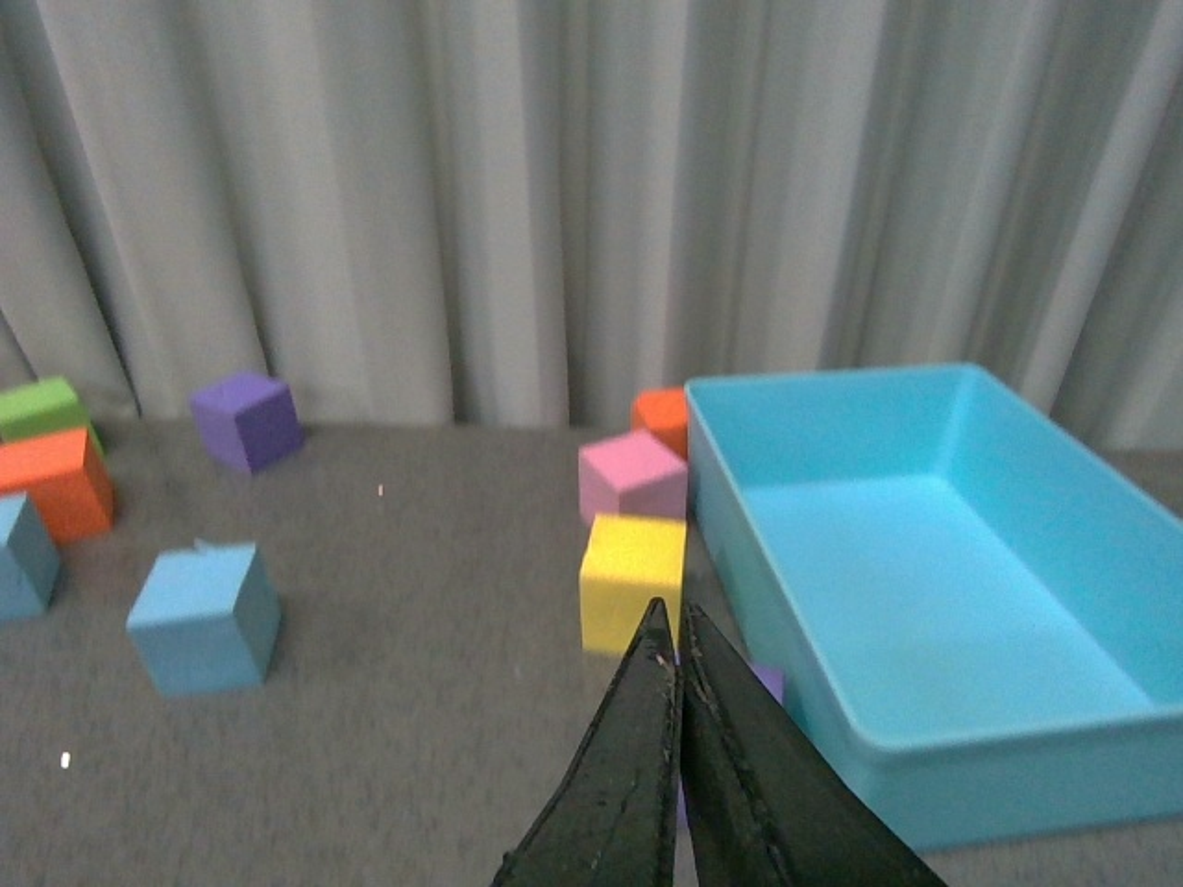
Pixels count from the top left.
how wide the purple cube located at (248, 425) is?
7.9 centimeters.
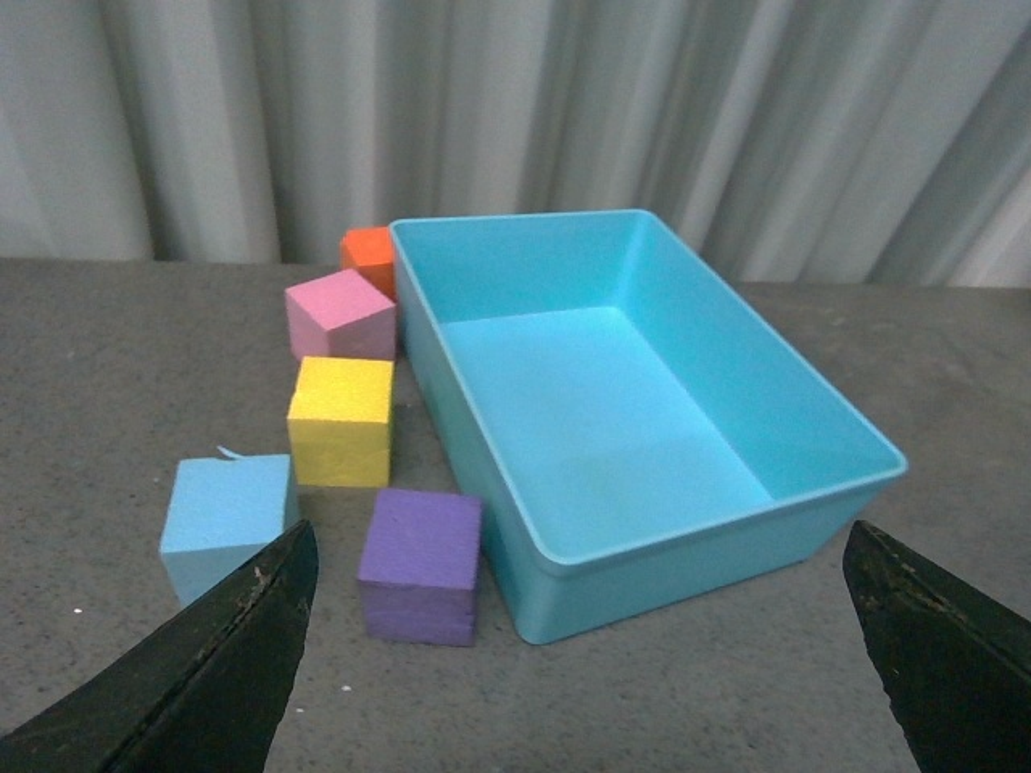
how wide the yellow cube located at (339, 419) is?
5.9 centimeters.
